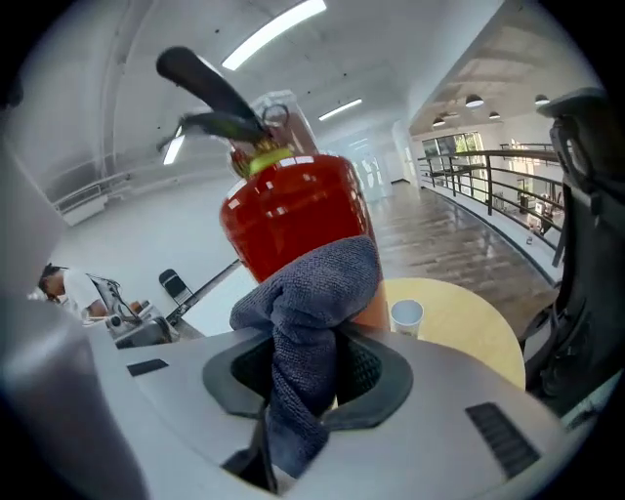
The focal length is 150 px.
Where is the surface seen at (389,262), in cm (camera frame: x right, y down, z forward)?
(97.2, 18.0, 167.1)

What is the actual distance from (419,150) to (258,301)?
216.80 inches

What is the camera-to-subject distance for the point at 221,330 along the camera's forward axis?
516 millimetres

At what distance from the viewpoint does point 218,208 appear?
12.592 ft

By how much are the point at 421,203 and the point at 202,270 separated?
5567mm

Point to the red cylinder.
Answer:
(288, 220)

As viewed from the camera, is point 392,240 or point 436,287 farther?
point 392,240

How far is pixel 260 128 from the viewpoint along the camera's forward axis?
0.093m

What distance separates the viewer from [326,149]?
14.654ft

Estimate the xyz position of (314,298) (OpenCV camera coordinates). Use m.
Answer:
(0.003, 0.026, 0.072)

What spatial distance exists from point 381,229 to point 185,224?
14.694 feet

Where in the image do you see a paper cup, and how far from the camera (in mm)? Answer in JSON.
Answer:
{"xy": [407, 316], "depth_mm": 289}

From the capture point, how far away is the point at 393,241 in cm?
203.0

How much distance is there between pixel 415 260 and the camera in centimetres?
147.9

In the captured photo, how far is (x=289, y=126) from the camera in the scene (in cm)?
10.1

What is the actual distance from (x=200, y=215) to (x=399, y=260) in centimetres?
451.8

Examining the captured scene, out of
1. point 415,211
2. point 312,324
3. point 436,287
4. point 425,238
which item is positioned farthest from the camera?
point 415,211

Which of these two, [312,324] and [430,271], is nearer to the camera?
[312,324]

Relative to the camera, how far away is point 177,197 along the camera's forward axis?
2.865 m

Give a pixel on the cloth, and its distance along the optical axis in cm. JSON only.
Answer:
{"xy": [310, 312], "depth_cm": 7.2}
